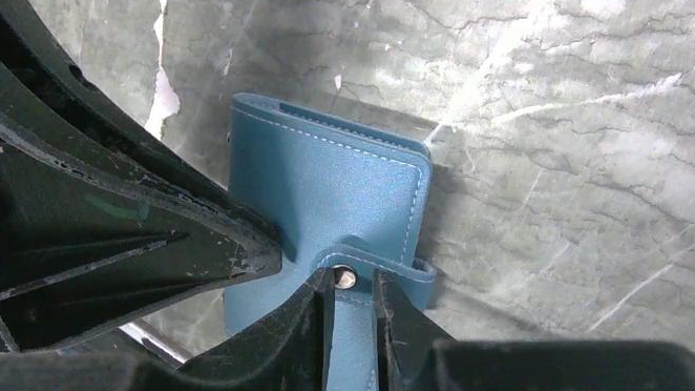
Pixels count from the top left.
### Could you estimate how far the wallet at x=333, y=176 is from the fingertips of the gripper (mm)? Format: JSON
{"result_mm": 34}

